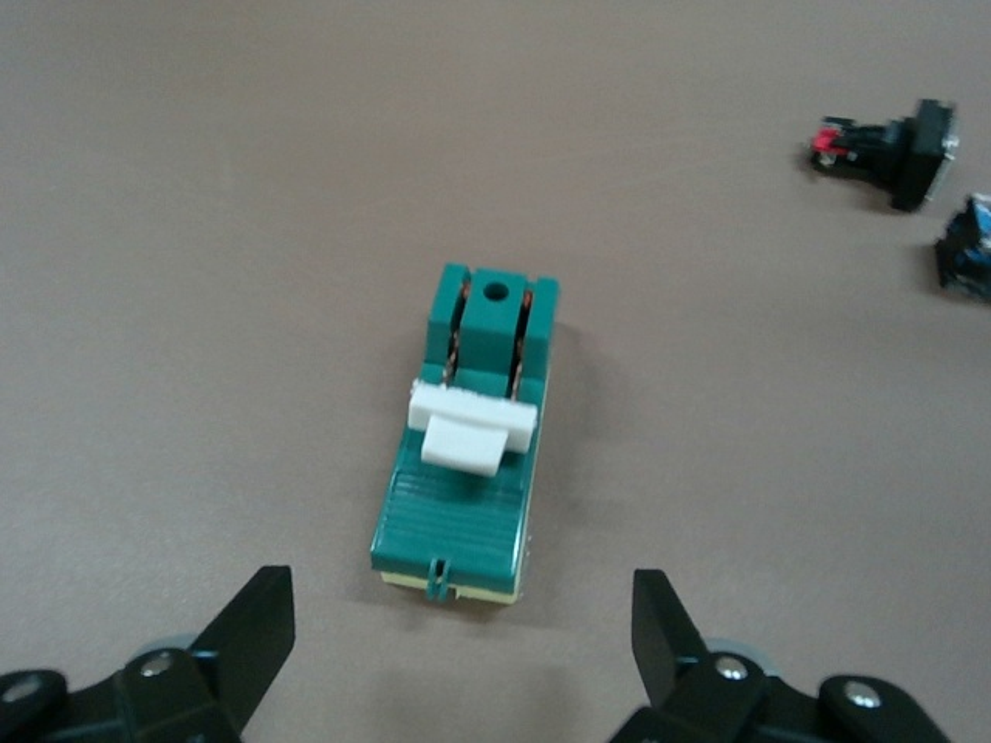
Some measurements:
pre-approach gripper alignment for the switch seen at (469,435): 0.1 centimeters to the right / 4.4 centimeters up
the switch seen at (469,435) depth along approach from the jaw tips: 1.4 centimeters
